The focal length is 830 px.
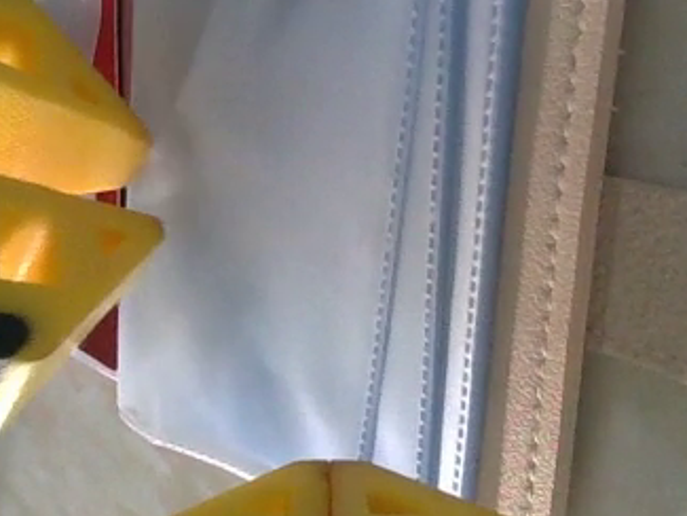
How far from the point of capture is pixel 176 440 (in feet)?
0.525

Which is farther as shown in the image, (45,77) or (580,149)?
(45,77)

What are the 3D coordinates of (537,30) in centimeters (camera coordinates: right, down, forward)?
(2.3, -2.7, 9.8)

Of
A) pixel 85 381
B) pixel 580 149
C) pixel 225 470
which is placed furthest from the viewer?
pixel 85 381

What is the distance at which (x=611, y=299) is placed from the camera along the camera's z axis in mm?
101

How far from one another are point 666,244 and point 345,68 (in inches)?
1.83

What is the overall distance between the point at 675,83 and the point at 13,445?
0.672 feet

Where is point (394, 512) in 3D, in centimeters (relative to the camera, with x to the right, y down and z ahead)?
(0.5, 2.4, 8.1)

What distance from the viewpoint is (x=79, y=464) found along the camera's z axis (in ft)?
0.685

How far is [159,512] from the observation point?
7.40 inches

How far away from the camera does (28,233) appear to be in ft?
0.355

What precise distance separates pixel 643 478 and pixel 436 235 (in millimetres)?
38

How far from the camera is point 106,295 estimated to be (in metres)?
0.113

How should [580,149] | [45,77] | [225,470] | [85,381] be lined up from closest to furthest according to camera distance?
1. [580,149]
2. [45,77]
3. [225,470]
4. [85,381]

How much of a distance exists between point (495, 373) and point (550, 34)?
1.70 inches

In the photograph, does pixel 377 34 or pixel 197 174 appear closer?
pixel 377 34

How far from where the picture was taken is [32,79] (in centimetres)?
11.9

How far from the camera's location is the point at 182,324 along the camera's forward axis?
5.90 inches

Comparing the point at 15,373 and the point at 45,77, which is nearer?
the point at 15,373

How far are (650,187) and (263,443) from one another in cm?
7.7

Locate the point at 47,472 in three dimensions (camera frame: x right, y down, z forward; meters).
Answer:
(-0.078, 0.056, 0.222)

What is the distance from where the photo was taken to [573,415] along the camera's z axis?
0.108m

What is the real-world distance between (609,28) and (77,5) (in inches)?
3.99
